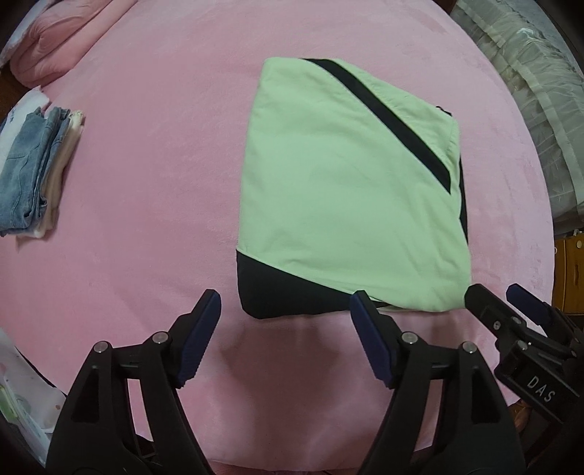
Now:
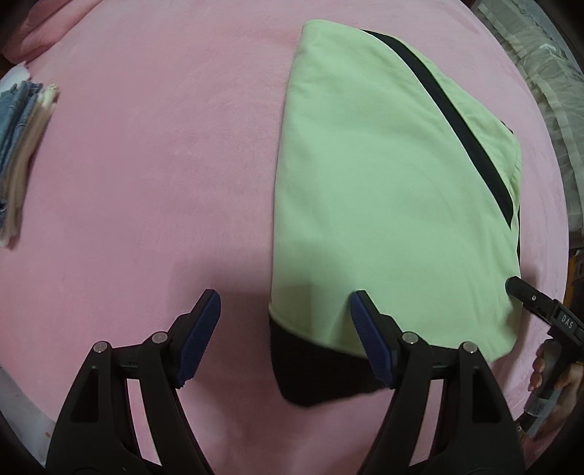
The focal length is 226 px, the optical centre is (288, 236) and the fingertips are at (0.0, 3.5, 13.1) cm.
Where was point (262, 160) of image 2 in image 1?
[236, 161]
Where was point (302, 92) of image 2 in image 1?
[256, 115]
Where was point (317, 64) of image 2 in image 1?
[267, 94]
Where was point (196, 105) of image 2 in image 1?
[195, 127]
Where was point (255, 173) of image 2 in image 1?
[232, 171]
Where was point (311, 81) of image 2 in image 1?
[262, 106]
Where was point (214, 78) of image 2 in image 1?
[206, 107]
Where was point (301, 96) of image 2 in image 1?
[255, 117]
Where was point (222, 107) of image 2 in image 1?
[212, 128]
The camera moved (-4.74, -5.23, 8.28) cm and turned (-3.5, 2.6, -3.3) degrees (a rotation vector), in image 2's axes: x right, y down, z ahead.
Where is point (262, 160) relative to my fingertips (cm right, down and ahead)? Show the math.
Same point in image 1: (236, 161)
Lens distortion: too large to triangulate
Depth ≈ 15.8 cm
Right of the camera ≈ -2.0 cm
Down from the camera ≈ -5.6 cm
From the fingertips = (right, down, depth) - fingertips = (-2.0, -5.6, 15.8) - (0.0, 3.5, 13.1) = (-2.0, -9.1, 2.7) cm
If I closed now, would that point be between the fingertips? no
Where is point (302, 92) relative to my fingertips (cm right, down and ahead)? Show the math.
Same point in image 1: (256, 115)
Lens distortion: too large to triangulate
Depth ≈ 15.3 cm
Right of the camera ≈ 1.1 cm
Down from the camera ≈ -11.4 cm
From the fingertips = (right, down, depth) - fingertips = (1.1, -11.4, 15.3) - (0.0, 3.5, 13.1) = (1.1, -14.9, 2.2) cm
If I closed now, would that point be between the fingertips? no
